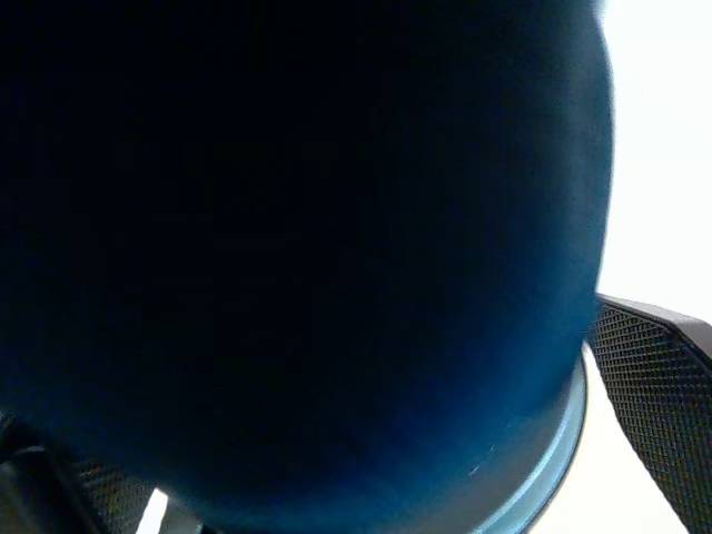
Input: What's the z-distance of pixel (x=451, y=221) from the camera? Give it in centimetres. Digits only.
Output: 7.3
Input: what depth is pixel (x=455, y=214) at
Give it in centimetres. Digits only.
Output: 7.3
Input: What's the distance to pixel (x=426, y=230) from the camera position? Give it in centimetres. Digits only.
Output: 7.2
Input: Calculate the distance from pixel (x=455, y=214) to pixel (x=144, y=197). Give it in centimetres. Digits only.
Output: 4.9
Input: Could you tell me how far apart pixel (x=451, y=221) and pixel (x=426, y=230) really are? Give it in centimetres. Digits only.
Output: 0.5
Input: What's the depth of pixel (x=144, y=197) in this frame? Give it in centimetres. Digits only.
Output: 6.4
